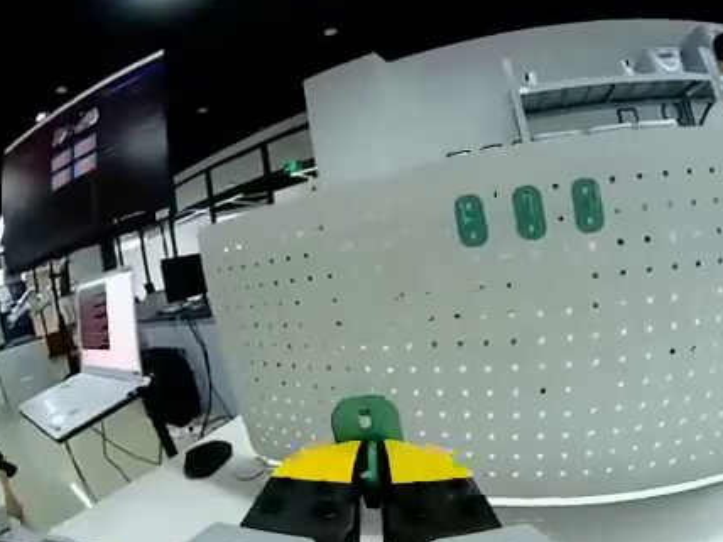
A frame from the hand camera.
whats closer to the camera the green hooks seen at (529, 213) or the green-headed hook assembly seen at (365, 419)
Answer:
green-headed hook assembly
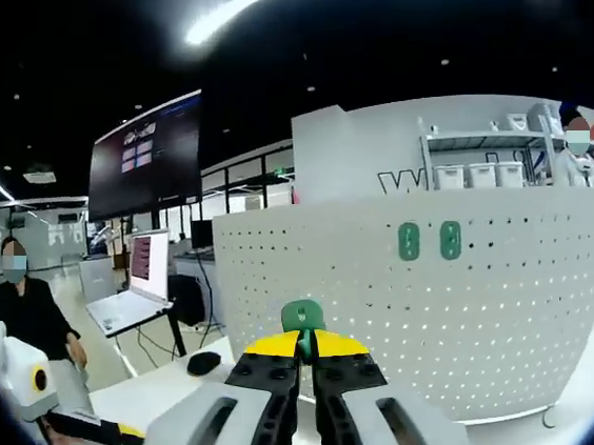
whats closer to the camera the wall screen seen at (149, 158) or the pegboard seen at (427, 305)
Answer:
pegboard
